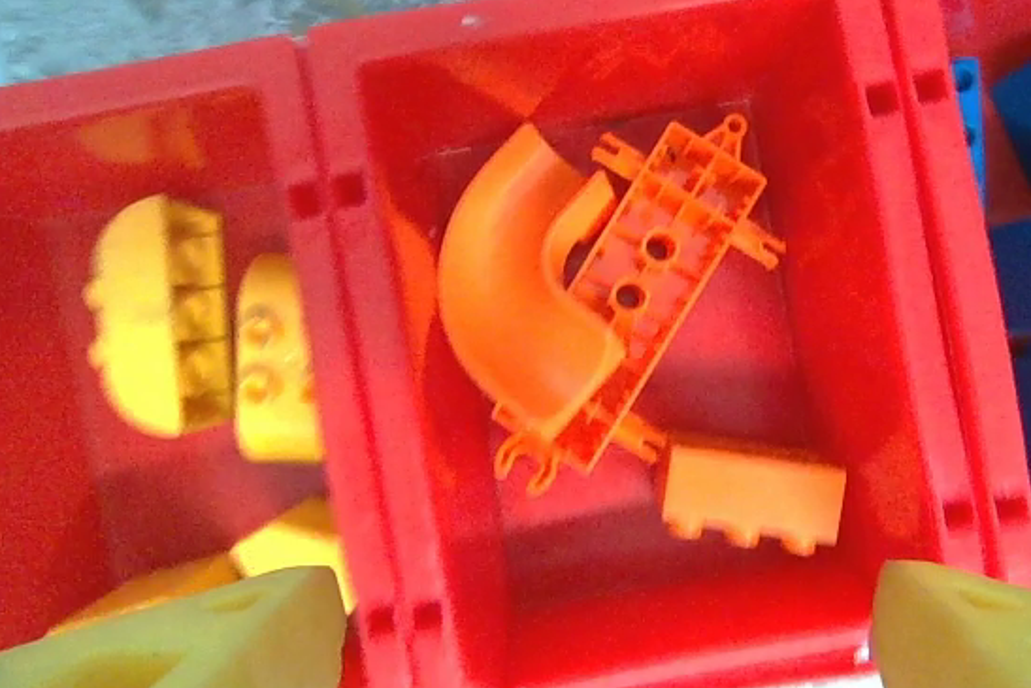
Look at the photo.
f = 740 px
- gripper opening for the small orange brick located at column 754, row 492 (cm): 2.6
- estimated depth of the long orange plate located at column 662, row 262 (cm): 20.5
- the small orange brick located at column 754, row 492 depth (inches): 7.8
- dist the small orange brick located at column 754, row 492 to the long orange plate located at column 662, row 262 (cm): 6.7
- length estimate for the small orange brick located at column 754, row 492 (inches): 1.9
